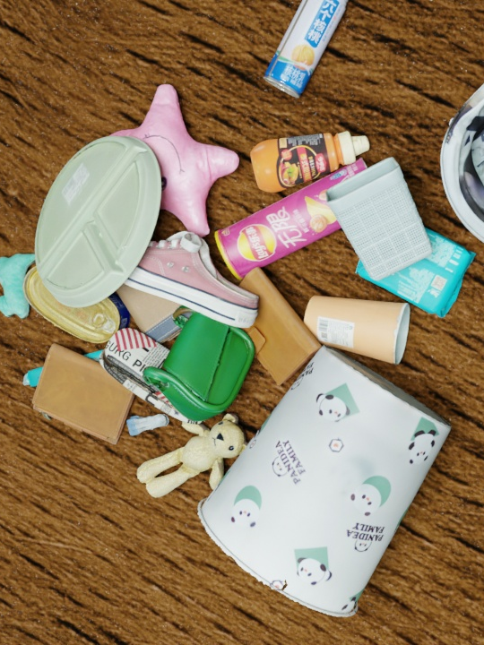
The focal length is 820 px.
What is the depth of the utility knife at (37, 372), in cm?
115.0
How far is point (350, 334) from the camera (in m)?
1.001
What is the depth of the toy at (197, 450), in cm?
110.1
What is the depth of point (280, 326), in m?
1.042
